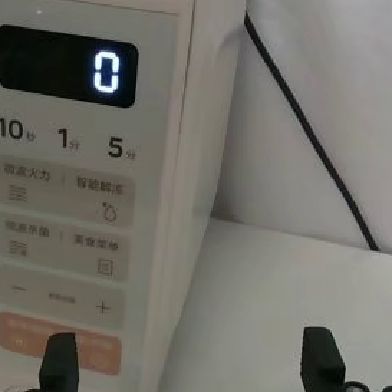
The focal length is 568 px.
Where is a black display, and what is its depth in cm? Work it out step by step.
Position in the image: (66, 66)
Opposite edges: (61, 97), (71, 35)
Size in the image = sqrt((71 - 61)^2 + (97 - 35)^2) = 63 px
Real size ≈ 2.3 cm
Distance = focal length * real size / size in the image = 568 * 2.3 / 63 = 20.7 cm
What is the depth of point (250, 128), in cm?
51.1
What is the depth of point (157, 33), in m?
0.19
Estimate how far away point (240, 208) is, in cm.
54.8
